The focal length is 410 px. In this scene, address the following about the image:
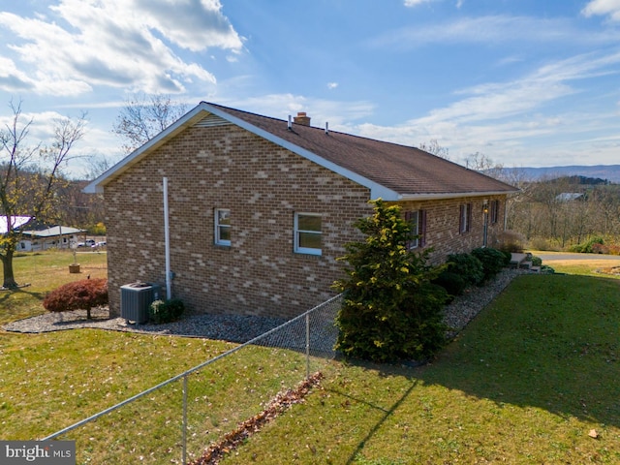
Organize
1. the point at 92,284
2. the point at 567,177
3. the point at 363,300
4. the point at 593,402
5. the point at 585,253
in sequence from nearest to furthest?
1. the point at 593,402
2. the point at 363,300
3. the point at 92,284
4. the point at 585,253
5. the point at 567,177

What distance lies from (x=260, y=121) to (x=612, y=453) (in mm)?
10267

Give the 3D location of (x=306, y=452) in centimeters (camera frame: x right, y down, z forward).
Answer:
(-4, 275, 516)

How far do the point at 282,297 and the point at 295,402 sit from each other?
4477 millimetres

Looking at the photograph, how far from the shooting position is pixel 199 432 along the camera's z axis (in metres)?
5.42

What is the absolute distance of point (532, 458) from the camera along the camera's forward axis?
16.4 feet

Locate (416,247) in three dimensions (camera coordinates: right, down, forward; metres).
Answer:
(2.98, 0.42, 11.62)

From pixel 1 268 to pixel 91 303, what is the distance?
21298mm

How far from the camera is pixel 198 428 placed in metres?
5.48

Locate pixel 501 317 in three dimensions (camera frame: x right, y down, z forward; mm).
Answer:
(5041, 2233, 10891)

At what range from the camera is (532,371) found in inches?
297

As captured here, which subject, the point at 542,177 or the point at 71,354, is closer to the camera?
the point at 71,354

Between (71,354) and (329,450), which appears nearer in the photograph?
(329,450)

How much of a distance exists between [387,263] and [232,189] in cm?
527

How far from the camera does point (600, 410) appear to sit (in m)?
6.16

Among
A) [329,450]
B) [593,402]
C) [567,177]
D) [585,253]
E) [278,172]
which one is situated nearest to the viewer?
[329,450]

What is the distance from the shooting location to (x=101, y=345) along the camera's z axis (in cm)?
973

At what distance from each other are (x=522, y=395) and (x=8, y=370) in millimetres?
9648

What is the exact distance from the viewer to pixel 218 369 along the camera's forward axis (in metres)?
7.60

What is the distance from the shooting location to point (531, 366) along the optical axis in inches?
306

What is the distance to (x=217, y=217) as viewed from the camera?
1185 cm

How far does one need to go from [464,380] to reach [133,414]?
5.36m
